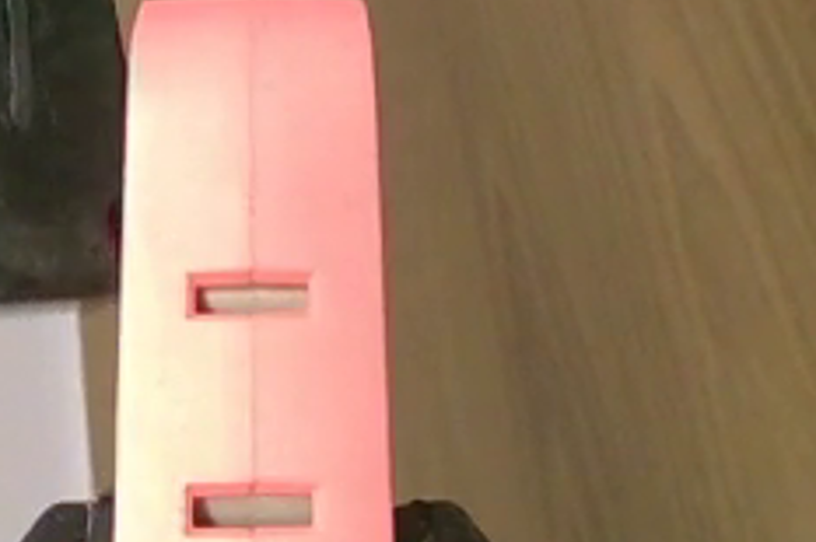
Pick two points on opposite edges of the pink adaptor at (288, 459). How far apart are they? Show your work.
True size ~ 1.6 cm
Edges: (117, 459), (390, 459)
Apparent size = 390 - 117 = 273 px
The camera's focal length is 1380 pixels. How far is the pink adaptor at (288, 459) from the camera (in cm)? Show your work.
Depth = focal length * true size / apparent size = 1380 * 1.6 / 273 = 8.1 cm
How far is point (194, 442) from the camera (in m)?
0.081
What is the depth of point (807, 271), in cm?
34.5
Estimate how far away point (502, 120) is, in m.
0.451
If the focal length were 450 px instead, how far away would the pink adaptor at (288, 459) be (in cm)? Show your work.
Depth = focal length * true size / apparent size = 450 * 1.6 / 273 = 2.6 cm
